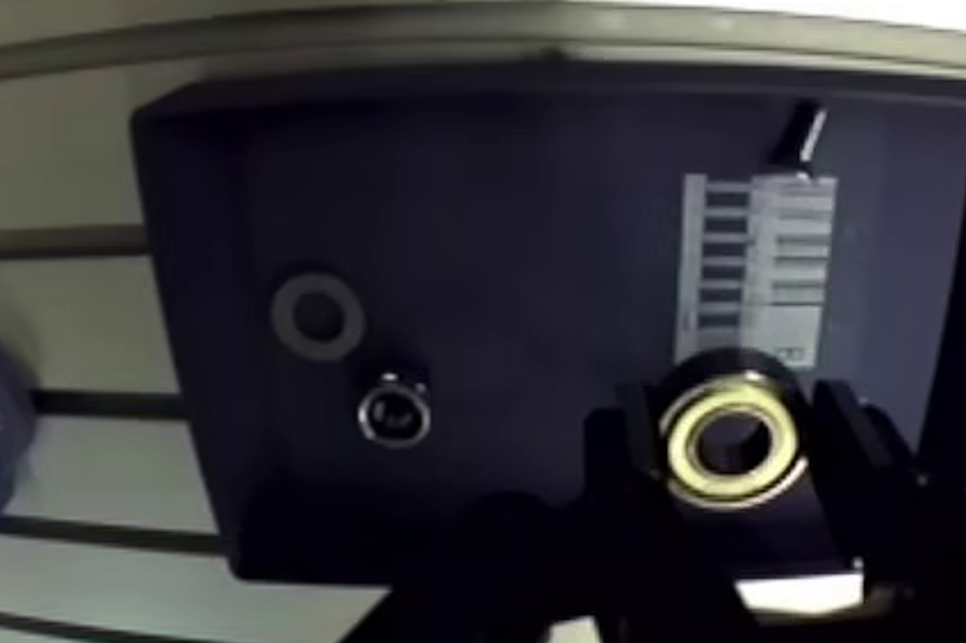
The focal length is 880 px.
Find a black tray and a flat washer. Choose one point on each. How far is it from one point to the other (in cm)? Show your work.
Black tray: pixel (506, 190), depth ≈ 19.5 cm
Flat washer: pixel (315, 315), depth ≈ 20.4 cm
Difference across the image ≈ 5.5 cm
Depth difference = 20.4 - 19.5 = 0.9 cm
Total distance = √(difference across the image² + depth difference²) = √(5.5² + 0.9²) = 5.6 cm
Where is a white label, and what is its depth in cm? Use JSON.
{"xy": [759, 270], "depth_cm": 20.4}
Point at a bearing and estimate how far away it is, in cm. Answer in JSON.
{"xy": [684, 441], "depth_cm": 17.6}
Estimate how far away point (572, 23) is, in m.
0.186
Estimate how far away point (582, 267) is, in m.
0.204
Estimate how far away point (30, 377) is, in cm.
22.0
